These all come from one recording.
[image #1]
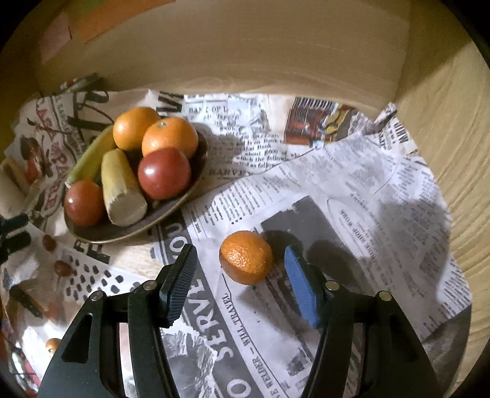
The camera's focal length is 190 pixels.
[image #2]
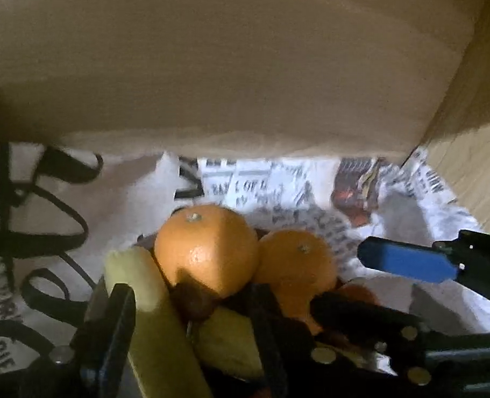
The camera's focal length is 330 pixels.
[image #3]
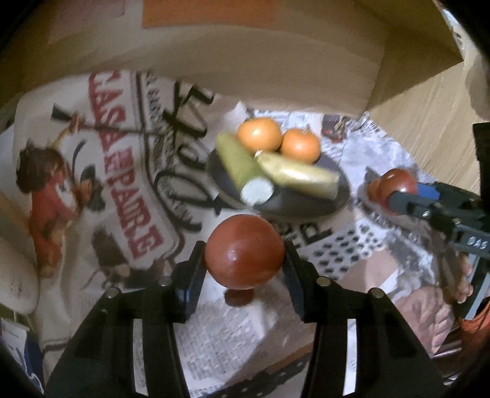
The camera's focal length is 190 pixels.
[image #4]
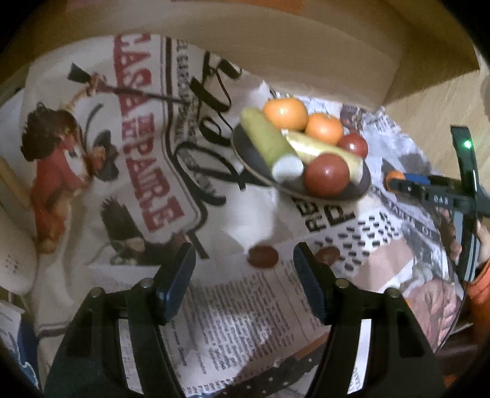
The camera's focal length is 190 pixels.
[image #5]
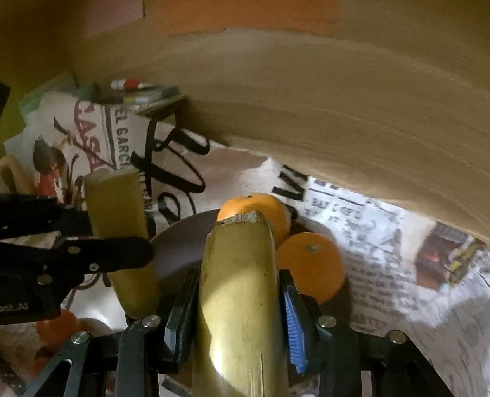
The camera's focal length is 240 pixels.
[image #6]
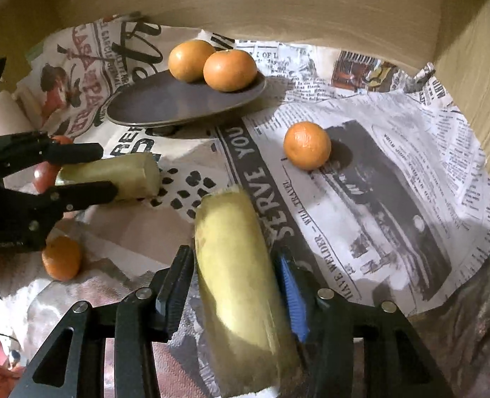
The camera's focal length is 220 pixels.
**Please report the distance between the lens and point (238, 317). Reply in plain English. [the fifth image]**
Point (238, 317) has a depth from the camera of 8cm.

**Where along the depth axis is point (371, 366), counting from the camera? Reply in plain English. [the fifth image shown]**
Judging by eye, point (371, 366) is 6cm from the camera.

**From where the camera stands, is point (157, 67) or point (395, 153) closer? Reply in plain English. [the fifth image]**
Comparing point (157, 67) and point (395, 153), the smaller distance from the camera belongs to point (395, 153).

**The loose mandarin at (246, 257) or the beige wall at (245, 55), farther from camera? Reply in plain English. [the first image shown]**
Of the loose mandarin at (246, 257) and the beige wall at (245, 55), the camera is farther from the beige wall.

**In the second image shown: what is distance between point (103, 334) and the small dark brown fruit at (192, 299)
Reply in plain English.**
The real-world distance between point (103, 334) and the small dark brown fruit at (192, 299) is approximately 9cm.

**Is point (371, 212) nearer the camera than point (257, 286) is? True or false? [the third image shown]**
false

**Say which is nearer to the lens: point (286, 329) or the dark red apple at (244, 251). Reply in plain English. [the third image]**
In the depth comparison of point (286, 329) and the dark red apple at (244, 251), the closer one is the dark red apple at (244, 251).

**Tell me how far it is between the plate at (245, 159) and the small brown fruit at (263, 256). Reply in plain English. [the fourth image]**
A straight line from the plate at (245, 159) to the small brown fruit at (263, 256) would be 10cm long.

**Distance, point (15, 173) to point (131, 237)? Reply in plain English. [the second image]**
A string stretched from point (15, 173) to point (131, 237) would measure 11cm.

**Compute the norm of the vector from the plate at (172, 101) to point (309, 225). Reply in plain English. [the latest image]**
Straight-line distance, the plate at (172, 101) to point (309, 225): 22cm.

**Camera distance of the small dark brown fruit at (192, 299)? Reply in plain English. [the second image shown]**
The depth at the small dark brown fruit at (192, 299) is 18cm.

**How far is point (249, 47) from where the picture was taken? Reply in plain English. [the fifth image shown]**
The depth at point (249, 47) is 22cm.

